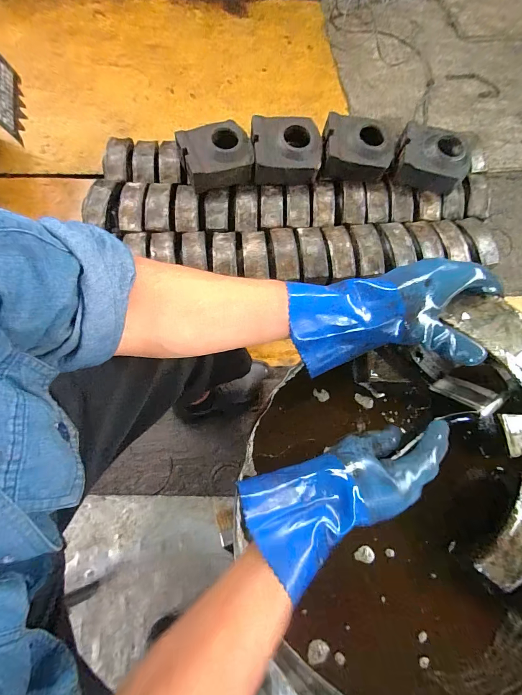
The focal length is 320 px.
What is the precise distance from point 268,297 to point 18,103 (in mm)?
1364

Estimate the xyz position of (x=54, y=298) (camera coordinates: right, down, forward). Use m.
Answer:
(-0.148, -0.035, 0.229)

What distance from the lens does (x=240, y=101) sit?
4.333ft

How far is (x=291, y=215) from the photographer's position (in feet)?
2.98

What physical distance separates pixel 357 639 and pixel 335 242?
82.4cm

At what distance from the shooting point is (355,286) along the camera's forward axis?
0.34 meters

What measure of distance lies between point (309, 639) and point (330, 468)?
0.35 meters

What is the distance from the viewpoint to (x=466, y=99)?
131.6 cm

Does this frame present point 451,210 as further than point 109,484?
Yes

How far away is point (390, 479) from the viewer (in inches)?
11.91

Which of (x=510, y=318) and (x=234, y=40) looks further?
(x=234, y=40)

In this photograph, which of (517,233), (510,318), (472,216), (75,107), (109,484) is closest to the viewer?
(510,318)

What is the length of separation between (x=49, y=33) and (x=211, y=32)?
2.364 ft

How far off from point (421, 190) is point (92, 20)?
65.41 inches

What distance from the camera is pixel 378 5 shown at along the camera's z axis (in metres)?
1.43

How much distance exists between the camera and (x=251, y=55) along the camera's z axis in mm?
1389

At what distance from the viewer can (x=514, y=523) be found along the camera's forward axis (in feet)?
1.48

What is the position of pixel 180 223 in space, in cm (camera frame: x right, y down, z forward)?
(-22.5, -34.4, 88.8)

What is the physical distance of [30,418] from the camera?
0.24m

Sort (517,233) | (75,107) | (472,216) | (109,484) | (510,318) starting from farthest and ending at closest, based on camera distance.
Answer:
(75,107), (517,233), (472,216), (109,484), (510,318)

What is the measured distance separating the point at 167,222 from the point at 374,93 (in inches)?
43.27

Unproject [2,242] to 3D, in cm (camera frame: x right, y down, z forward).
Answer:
(-17.1, -7.0, 21.1)
